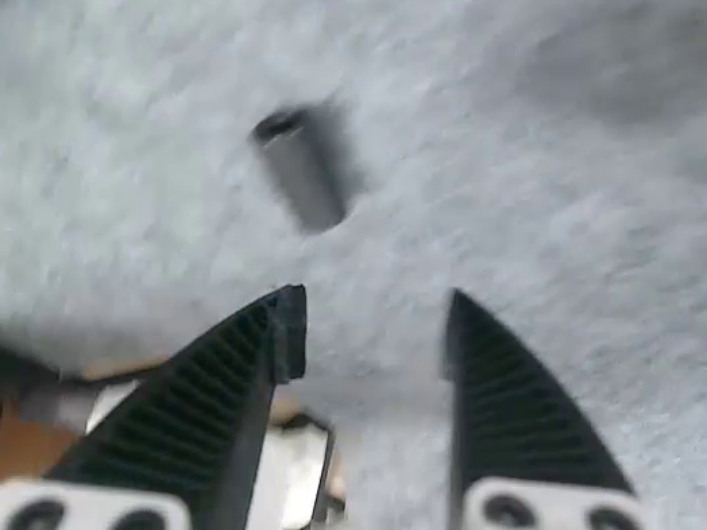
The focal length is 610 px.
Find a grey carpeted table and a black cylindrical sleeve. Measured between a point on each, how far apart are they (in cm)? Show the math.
Grey carpeted table: at (559, 6), depth ≈ 15.4 cm
Black cylindrical sleeve: at (301, 167), depth ≈ 16.9 cm
Difference across the image ≈ 7.7 cm
Depth difference = 16.9 − 15.4 = 1.5 cm
Total distance = √(difference across the image² + depth difference²) = √(7.7² + 1.5²) = 7.8 cm
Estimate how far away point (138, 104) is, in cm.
17.8
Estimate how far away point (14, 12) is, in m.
0.165
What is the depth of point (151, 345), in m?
0.240
